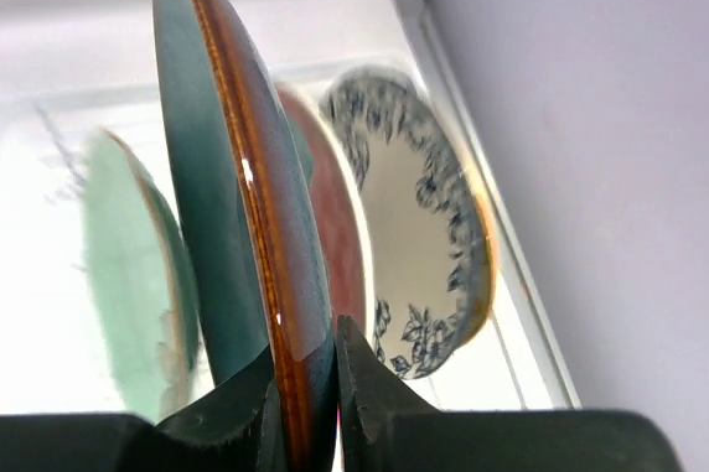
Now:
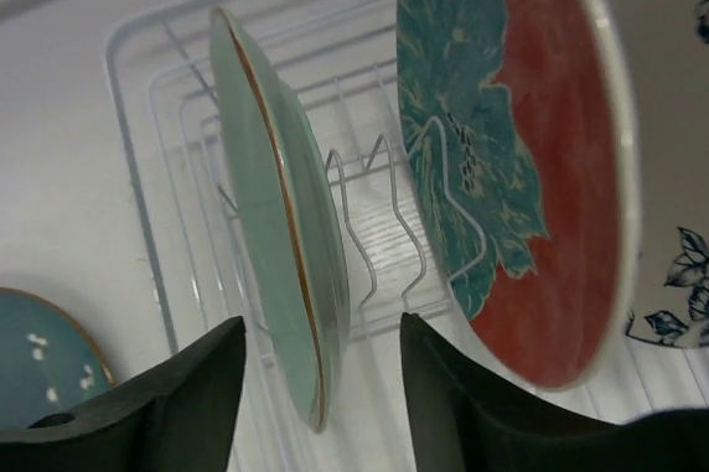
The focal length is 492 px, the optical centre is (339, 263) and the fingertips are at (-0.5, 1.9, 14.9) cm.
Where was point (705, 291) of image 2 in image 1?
[420, 345]
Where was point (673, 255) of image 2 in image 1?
[406, 321]
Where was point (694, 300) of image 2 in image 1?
[415, 350]
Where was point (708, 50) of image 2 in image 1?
[421, 209]
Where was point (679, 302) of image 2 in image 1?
[408, 351]
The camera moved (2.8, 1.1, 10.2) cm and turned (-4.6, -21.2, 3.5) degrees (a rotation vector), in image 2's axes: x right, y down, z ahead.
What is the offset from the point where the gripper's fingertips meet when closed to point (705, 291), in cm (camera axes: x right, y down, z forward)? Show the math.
Same point in image 1: (420, 345)
Lens distortion: too large to triangulate
Estimated depth ≈ 19.6 cm
Right of the camera ≈ 14.8 cm
Down from the camera ≈ 1.1 cm
Offset = (right, down, depth) - fingertips = (14.8, 1.1, 19.6) - (-0.5, 1.9, 14.9) = (15.3, -0.8, 4.7) cm
Would closing now pinch that exact spot? no
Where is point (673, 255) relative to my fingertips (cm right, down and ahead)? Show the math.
Same point in image 1: (406, 321)
Lens distortion: too large to triangulate
Estimated depth ≈ 21.2 cm
Right of the camera ≈ 14.6 cm
Down from the camera ≈ -0.3 cm
Offset = (right, down, depth) - fingertips = (14.6, -0.3, 21.2) - (-0.5, 1.9, 14.9) = (15.1, -2.2, 6.3) cm
Would closing now pinch that exact spot? no
